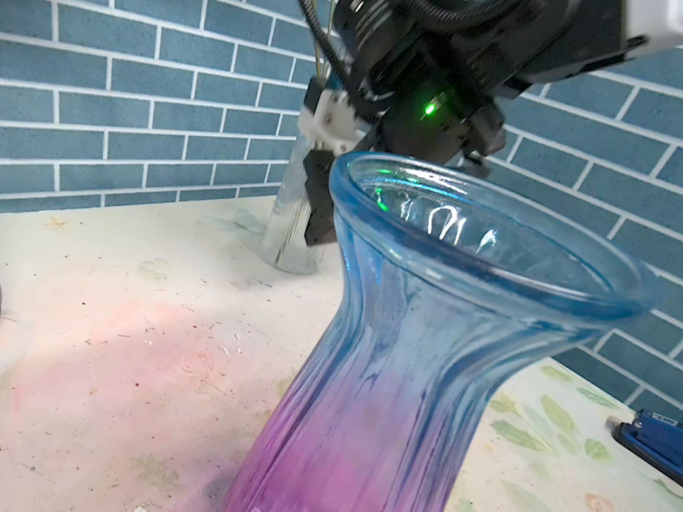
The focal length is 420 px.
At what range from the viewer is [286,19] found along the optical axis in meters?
0.68

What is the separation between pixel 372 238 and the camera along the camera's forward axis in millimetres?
126

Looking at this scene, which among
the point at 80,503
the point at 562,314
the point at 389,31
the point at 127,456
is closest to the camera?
the point at 562,314

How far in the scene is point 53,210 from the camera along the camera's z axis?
465mm

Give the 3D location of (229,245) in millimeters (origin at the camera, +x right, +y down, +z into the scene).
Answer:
(-151, -11, 547)

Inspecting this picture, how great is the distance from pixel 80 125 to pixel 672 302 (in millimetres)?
765

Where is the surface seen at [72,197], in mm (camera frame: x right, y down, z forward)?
(-367, -77, 530)

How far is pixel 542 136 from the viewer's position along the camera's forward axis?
25.91 inches

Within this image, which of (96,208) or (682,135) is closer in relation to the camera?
(96,208)

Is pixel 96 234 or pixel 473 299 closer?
pixel 473 299

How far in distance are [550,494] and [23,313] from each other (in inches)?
18.92

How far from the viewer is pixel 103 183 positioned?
55.7cm

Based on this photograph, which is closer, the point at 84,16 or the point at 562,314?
the point at 562,314

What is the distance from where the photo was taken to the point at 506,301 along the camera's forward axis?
0.11 metres

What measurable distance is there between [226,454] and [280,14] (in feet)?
2.00

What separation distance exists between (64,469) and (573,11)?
1.275 feet

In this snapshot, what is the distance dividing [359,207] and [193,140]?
586mm

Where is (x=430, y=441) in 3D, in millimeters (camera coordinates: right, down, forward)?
(29, 59, 146)

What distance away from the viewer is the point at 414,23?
292 millimetres

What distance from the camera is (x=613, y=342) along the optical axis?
0.65 meters

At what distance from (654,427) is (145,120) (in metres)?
0.69

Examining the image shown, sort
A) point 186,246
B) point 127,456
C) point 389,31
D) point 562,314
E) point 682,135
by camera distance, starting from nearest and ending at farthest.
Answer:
point 562,314, point 127,456, point 389,31, point 186,246, point 682,135

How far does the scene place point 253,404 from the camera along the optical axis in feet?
1.11
